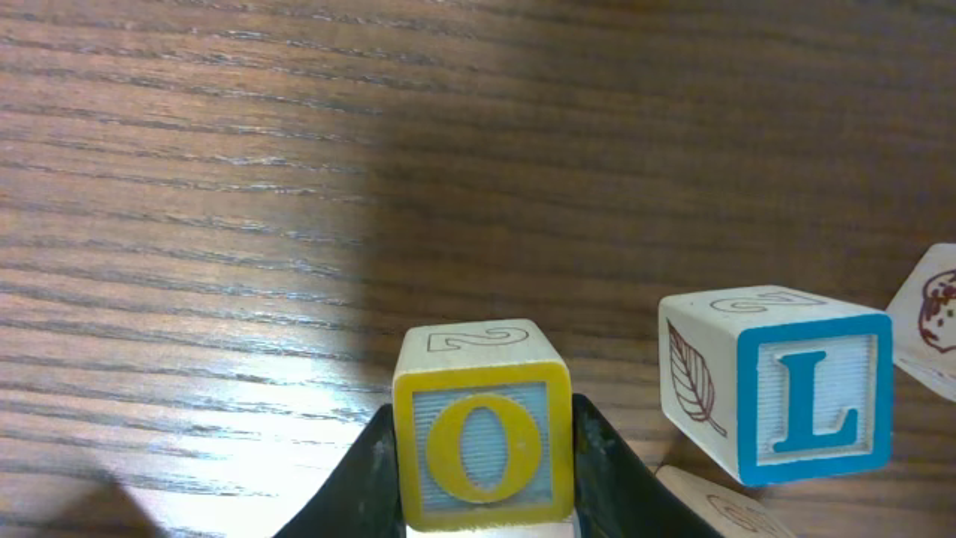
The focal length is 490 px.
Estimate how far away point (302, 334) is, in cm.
10.7
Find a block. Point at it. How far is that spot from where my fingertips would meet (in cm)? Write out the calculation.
Where the fingertips would meet: at (472, 445), depth ~ 9.5 cm
Block: at (483, 380), depth ~ 8.1 cm
Forward = object depth - fingertip depth = 8.1 - 9.5 = -1.4 cm
Right of the fingertips ~ 0.2 cm
Down from the fingertips ~ -1.6 cm
Total distance = sqrt(forward**2 + right**2 + down**2) = sqrt((-1.4)**2 + 0.2**2 + (-1.6)**2) = 2.1 cm
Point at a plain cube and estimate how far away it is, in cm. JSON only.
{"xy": [735, 514], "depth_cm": 11.0}
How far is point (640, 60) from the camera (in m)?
0.11
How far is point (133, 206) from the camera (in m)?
0.10
